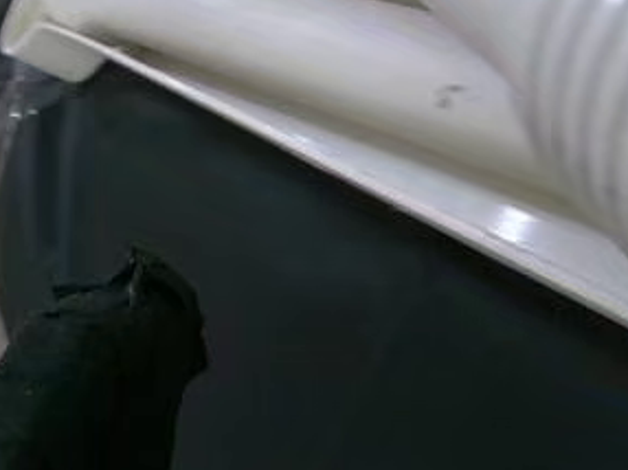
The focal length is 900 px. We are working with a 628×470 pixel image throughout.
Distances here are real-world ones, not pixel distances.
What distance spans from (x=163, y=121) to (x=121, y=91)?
0.053 m

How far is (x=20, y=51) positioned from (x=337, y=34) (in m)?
0.274

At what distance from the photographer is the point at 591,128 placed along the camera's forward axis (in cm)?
8.8

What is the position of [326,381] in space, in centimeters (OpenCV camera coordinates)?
(0.3, 3.6, 22.3)

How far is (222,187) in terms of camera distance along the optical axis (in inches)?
11.69

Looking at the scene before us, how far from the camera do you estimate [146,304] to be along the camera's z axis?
91 millimetres

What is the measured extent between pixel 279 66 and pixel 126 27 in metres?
0.123

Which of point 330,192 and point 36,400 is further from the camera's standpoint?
point 330,192

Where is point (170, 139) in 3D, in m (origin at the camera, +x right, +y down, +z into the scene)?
(-0.053, -0.036, 0.342)

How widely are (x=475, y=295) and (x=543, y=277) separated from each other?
0.084ft

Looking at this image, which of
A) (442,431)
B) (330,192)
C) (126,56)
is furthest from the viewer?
(126,56)

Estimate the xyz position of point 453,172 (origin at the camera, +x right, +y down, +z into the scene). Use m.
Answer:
(0.031, -0.014, 0.198)

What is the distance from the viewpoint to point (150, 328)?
90 millimetres

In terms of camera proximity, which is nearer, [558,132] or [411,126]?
[558,132]

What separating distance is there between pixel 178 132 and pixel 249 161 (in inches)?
2.23

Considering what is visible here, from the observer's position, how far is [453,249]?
205 millimetres

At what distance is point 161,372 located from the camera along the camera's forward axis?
0.304ft

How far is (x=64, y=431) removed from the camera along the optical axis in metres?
0.072

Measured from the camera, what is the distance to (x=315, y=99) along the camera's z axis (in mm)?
236

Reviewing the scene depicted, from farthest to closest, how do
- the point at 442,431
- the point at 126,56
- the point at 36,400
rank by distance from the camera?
the point at 126,56 > the point at 442,431 > the point at 36,400

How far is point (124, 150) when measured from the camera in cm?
37.1

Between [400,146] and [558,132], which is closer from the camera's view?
[558,132]
